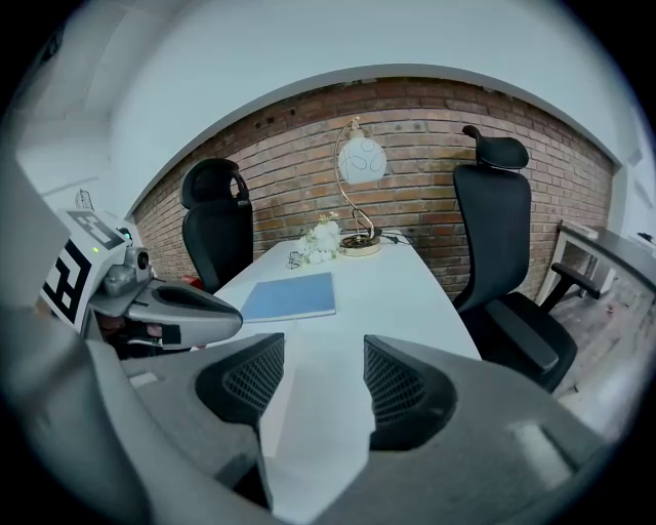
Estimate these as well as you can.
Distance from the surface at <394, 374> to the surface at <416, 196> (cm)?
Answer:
approximately 73.5cm
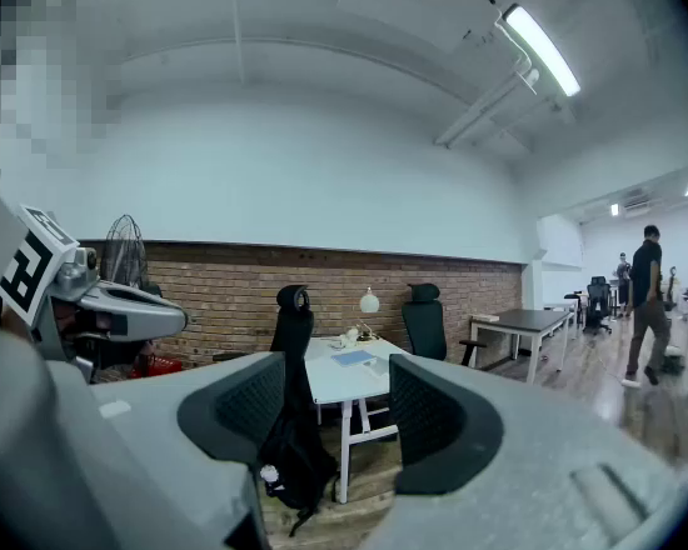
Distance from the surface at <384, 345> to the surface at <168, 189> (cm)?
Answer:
approximately 196.8cm
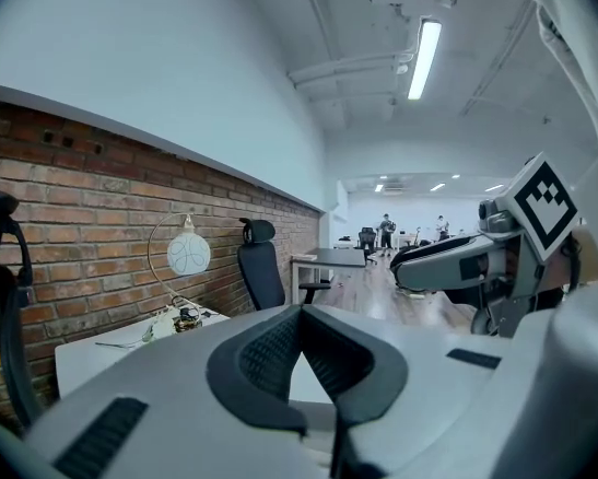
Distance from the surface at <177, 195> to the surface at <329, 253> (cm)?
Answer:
approximately 194.0cm
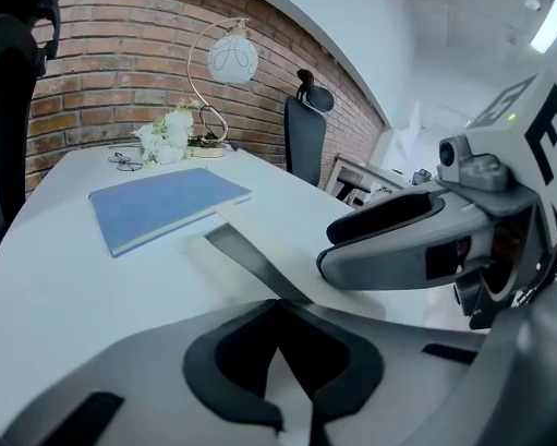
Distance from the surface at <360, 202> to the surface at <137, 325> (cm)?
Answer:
approximately 312.7cm
